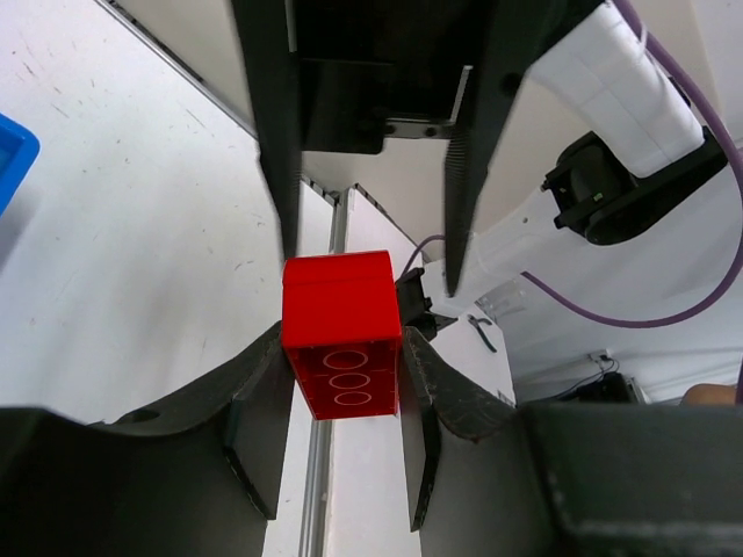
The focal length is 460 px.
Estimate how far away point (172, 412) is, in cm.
7.6
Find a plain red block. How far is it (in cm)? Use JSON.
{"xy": [341, 331], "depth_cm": 12.0}
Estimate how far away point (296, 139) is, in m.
0.18
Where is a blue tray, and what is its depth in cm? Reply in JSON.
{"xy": [19, 144], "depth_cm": 31.0}
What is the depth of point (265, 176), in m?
0.17
